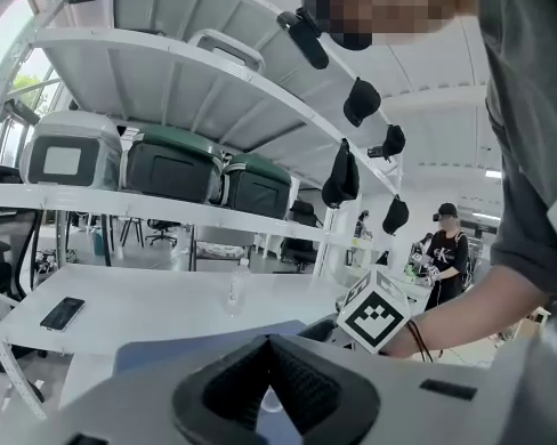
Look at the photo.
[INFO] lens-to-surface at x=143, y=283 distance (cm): 61
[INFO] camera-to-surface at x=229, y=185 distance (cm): 62
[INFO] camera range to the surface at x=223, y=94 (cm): 54
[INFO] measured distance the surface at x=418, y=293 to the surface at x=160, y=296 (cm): 165
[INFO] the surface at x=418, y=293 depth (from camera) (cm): 106
